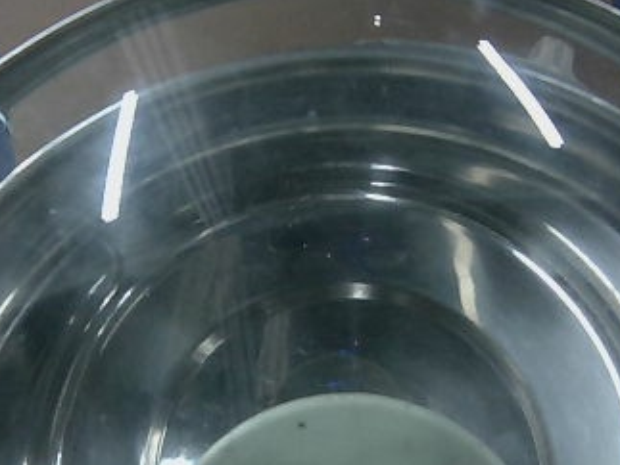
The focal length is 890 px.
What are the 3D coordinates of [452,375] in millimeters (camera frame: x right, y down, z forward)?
(44, 45, 278)

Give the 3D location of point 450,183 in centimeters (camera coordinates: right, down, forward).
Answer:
(3.5, -1.2, 22.7)

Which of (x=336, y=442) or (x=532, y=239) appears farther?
(x=532, y=239)

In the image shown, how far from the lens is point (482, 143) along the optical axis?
213mm

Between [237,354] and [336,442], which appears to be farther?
[237,354]

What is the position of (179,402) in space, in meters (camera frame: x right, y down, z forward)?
(-0.040, 0.053, 0.272)

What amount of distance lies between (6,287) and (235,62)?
7.7 cm

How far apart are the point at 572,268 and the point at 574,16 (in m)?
0.076

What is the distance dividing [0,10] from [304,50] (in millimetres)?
190

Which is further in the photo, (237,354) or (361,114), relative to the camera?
(237,354)

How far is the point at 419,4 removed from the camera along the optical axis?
0.197m

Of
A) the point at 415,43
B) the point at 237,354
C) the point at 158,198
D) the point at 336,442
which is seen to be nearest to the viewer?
the point at 336,442

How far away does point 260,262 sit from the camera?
258 millimetres

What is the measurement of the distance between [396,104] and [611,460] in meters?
0.134

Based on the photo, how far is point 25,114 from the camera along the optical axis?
199 millimetres

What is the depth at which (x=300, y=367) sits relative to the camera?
0.277 m

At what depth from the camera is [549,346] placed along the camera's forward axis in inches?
10.55

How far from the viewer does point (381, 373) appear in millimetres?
277

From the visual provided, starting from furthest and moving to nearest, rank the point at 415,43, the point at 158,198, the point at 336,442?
the point at 158,198, the point at 415,43, the point at 336,442

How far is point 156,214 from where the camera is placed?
0.741ft

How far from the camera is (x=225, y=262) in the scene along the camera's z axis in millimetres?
253

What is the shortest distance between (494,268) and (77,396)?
0.409ft

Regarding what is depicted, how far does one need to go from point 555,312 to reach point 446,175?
0.064 metres
